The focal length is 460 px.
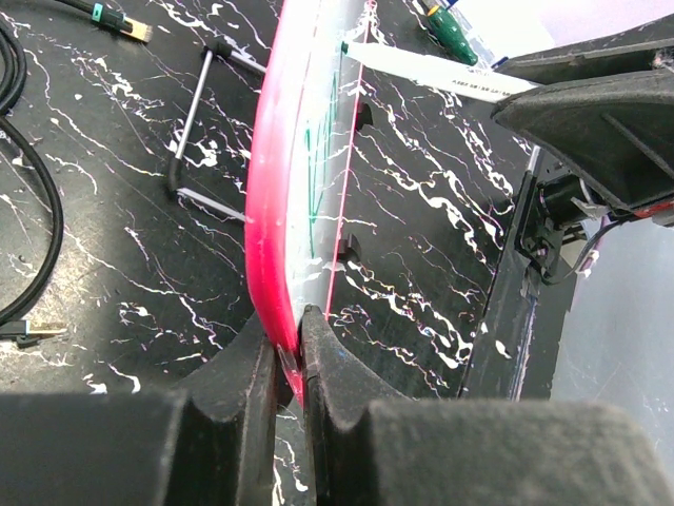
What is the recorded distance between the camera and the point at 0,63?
28.0cm

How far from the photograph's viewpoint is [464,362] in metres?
0.462

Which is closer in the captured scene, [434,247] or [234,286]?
[234,286]

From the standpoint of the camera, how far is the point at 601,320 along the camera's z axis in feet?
2.083

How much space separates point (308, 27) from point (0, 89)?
288 millimetres

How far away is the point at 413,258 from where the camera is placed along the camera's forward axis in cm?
45.9

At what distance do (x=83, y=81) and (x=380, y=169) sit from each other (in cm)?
27.7

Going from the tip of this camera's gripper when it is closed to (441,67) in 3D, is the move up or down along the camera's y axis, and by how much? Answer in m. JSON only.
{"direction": "up", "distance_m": 0.084}

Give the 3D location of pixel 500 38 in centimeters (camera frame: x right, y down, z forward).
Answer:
(21.2, -28.0, 61.4)

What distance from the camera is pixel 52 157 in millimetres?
284

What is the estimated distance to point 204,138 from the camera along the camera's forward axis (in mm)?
355

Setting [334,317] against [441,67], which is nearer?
[441,67]

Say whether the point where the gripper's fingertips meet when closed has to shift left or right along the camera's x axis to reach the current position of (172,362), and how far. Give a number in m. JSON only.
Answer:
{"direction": "left", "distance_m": 0.095}

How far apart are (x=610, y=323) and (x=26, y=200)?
2.269 feet

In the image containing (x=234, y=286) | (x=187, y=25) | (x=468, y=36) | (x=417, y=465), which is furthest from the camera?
(x=468, y=36)

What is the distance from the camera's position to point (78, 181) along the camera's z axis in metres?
0.290

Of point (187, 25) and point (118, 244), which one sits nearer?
point (118, 244)

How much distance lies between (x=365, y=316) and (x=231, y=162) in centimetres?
17.5

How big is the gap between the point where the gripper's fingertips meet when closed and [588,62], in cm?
14.0

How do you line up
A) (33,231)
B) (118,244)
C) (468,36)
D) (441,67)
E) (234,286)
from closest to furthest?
1. (441,67)
2. (33,231)
3. (118,244)
4. (234,286)
5. (468,36)

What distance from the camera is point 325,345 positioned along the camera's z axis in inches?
4.01

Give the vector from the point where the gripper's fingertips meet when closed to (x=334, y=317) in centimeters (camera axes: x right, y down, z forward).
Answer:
(1.3, 3.5, 23.6)

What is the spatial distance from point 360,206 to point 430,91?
207 millimetres

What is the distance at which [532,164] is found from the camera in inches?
25.04

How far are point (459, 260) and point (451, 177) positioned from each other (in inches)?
3.89

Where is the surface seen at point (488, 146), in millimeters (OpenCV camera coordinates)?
(189, -135, 593)

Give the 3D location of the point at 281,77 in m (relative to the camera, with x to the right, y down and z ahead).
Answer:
(-0.010, -0.032, 0.083)
